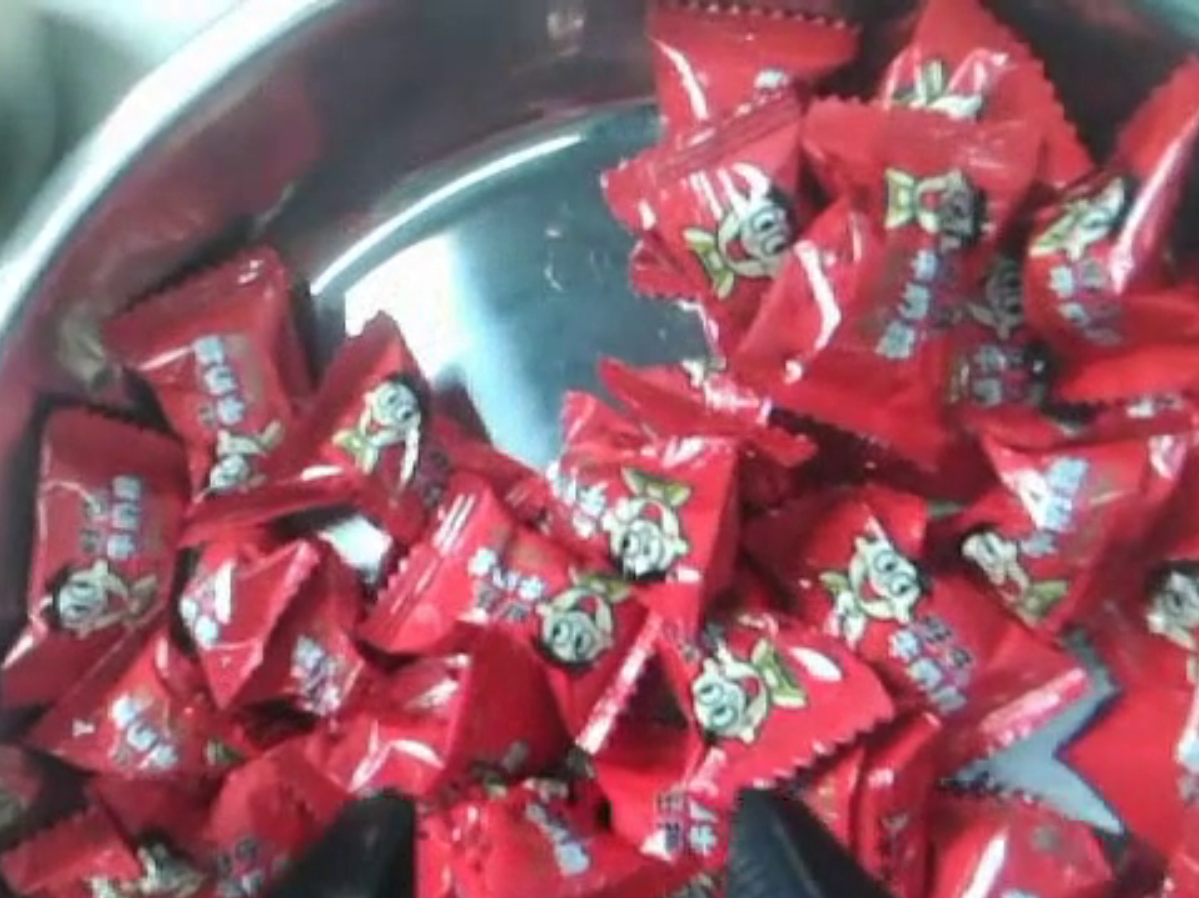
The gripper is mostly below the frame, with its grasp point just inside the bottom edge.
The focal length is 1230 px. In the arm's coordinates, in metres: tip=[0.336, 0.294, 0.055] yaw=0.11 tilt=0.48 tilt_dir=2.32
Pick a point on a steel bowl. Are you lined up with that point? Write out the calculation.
Steel bowl: pixel (414, 148)
Going straight down, the gripper lands at: (681, 789)
Gap right in the image ~ -0.047 m
Gap up in the image ~ 0.097 m
Image right, in the arm's axes = (cos(yaw), sin(yaw)) = (cos(0.11), sin(0.11)) = (0.994, 0.110)
Image up, in the arm's axes = (-sin(yaw), cos(yaw)) = (-0.110, 0.994)
Move = gap right * image right + gap up * image up = -0.047 * (0.994, 0.110) + 0.097 * (-0.110, 0.994) = (-0.057, 0.091) m
Goal = tip + move = (0.336, 0.294) + (-0.057, 0.091) = (0.279, 0.385) m
Distance to move = sqrt((-0.057)**2 + 0.091**2) = 0.107 m
Lined up (within 0.02 m)? 0.107 >= 0.02, so no
